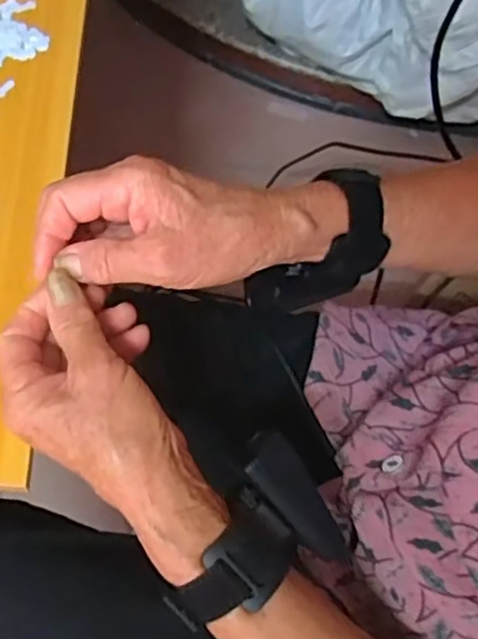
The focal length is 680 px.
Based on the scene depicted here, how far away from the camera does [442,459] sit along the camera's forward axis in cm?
35.4

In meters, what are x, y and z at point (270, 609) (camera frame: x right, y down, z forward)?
(0.012, 0.133, 0.309)

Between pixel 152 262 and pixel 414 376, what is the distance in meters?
0.203

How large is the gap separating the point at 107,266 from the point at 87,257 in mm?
12

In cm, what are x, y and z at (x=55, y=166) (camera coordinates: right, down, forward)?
(-12.3, -10.0, 43.6)

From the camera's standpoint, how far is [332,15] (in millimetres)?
1004

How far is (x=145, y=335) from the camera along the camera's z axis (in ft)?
1.170

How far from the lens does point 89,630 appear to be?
354 millimetres

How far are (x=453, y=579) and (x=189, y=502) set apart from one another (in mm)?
139

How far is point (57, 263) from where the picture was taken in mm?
344

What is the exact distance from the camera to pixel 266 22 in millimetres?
1061

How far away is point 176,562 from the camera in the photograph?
11.96 inches

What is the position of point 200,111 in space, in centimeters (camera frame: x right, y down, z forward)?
(-10.7, -49.9, 168.1)

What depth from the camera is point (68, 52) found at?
479 mm

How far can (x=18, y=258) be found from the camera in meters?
0.403
